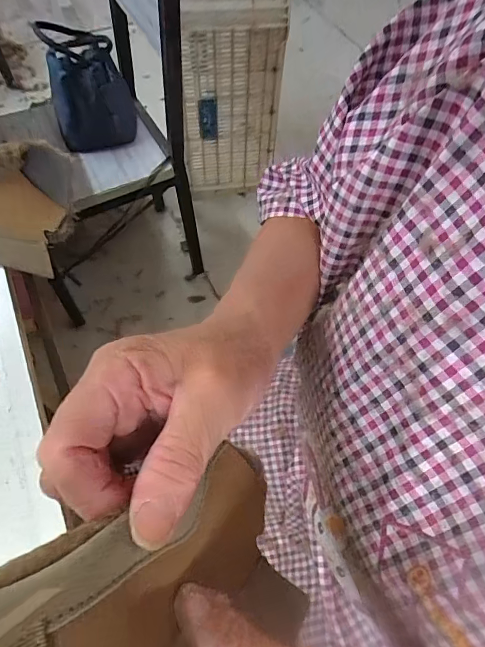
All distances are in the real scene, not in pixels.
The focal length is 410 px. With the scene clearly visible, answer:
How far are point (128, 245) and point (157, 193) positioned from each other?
28.0 cm

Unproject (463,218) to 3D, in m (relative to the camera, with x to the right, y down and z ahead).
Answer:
(0.105, -0.050, 0.198)

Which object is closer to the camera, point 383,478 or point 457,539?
point 457,539

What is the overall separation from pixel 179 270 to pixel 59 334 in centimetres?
41.4

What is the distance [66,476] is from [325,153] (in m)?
0.25

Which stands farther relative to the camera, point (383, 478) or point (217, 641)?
point (383, 478)

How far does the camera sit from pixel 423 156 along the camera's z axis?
22.9 centimetres

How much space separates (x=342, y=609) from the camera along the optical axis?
384mm

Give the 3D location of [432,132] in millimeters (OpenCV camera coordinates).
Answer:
(100, -100, 218)

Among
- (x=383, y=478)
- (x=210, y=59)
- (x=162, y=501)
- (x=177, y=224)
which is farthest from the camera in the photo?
(x=177, y=224)

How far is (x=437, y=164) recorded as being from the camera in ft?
0.68

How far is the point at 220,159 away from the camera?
1328 mm

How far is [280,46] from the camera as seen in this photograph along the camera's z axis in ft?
3.53

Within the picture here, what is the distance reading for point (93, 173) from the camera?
0.89m

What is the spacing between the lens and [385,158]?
233 mm

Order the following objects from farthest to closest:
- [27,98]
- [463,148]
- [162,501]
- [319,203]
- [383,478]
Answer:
[27,98] > [319,203] > [383,478] > [463,148] > [162,501]

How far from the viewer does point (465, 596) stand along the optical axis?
192 mm

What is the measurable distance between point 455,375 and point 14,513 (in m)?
0.31

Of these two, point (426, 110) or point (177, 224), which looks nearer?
point (426, 110)

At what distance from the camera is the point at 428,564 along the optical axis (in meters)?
0.21

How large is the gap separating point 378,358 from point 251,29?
1.10 metres

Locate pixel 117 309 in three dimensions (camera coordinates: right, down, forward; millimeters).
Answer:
(-351, -40, 1160)

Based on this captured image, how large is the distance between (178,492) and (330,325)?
162mm
